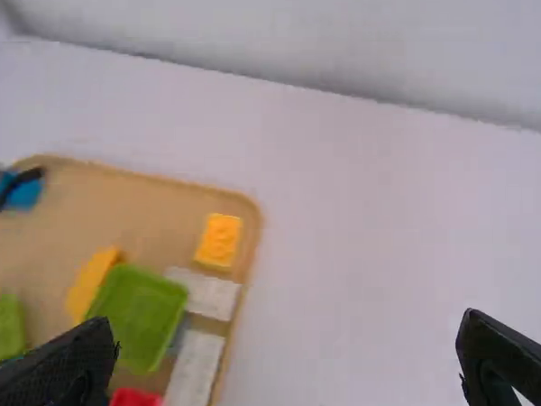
**Between the surface at column 509, row 195 and the surface at column 213, row 368, which is further from where the shot was taken? Return JSON.**
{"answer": "surface at column 509, row 195"}

**Compute the depth of the surface at column 178, row 2 in camera coordinates. In cm, please. Return JSON.**
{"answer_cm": 42}

**Work out how far the surface at column 213, row 368 is from the surface at column 376, row 281. In cm, please. Return JSON.**
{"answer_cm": 16}

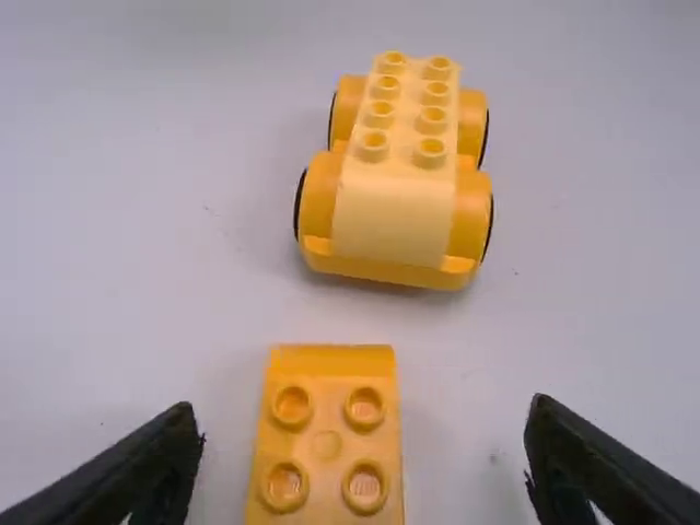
**Between the surface at column 143, row 128 and the surface at column 324, row 348, which is further from where the shot was taken? Return JSON.**
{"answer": "surface at column 143, row 128"}

**Compute the depth of the surface at column 278, row 502 in camera coordinates. In cm, please. Return JSON.**
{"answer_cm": 9}

**Work out how far the surface at column 324, row 348 is from the surface at column 440, row 398. In cm, please. Return JSON.**
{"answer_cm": 4}

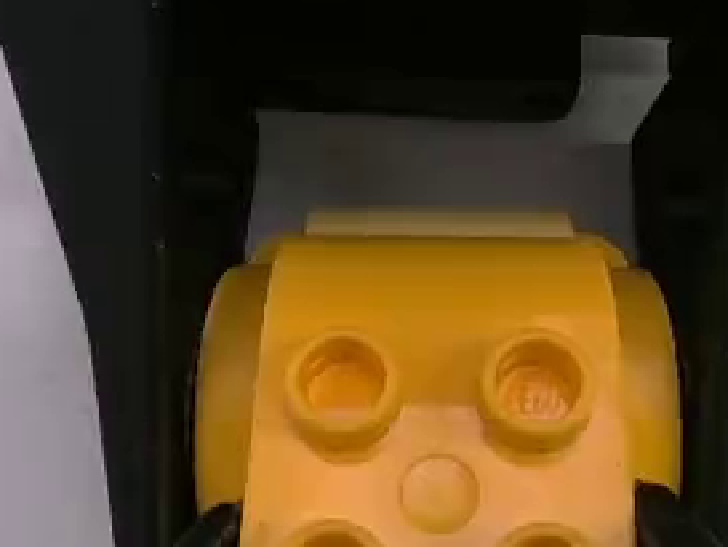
**Between the surface at column 36, row 401 and the surface at column 102, row 65, which is further from where the shot was taken? Return JSON.**
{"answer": "surface at column 36, row 401"}

**Compute the depth of the surface at column 4, row 230 in camera coordinates. In cm, please. Return JSON.**
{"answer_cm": 17}

**Work out how far the surface at column 4, row 230 is from the surface at column 209, row 158. In cm, please. Return JSON.**
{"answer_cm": 6}

